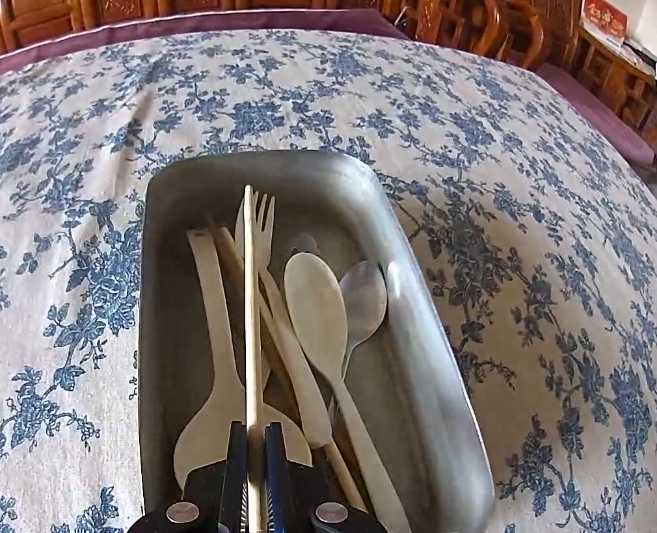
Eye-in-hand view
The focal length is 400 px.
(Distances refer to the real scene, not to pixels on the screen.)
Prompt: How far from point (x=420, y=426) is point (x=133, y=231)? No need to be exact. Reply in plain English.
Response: Looks like 207 millimetres.

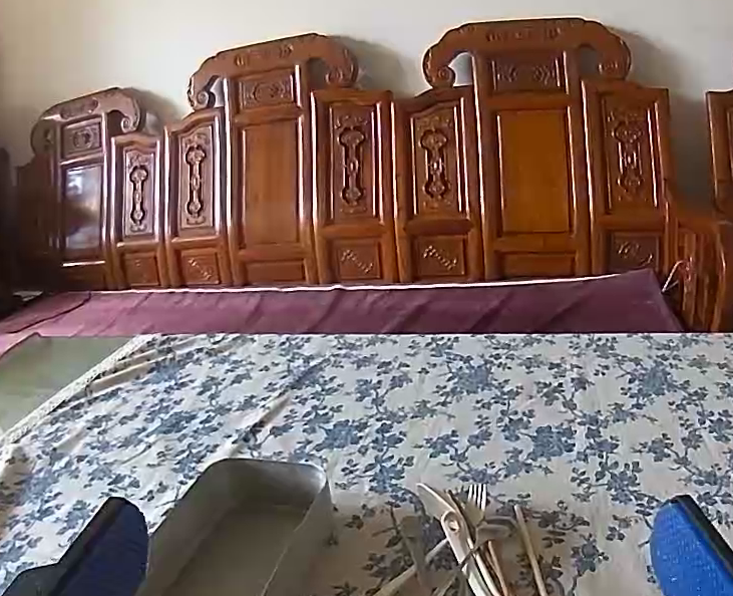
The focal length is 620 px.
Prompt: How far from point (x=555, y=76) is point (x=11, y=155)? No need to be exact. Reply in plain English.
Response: Looks like 1912 millimetres.

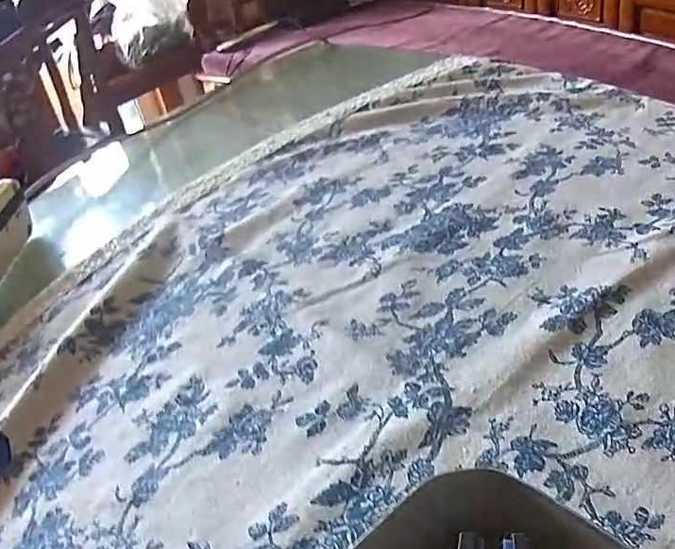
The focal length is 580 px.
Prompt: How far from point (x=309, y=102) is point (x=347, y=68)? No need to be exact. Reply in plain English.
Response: Looks like 113 millimetres.

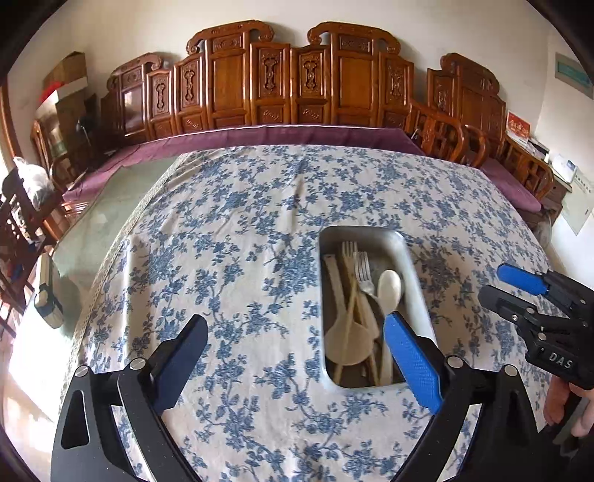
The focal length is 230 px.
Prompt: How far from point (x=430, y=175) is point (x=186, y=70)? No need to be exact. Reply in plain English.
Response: Looks like 1392 millimetres.

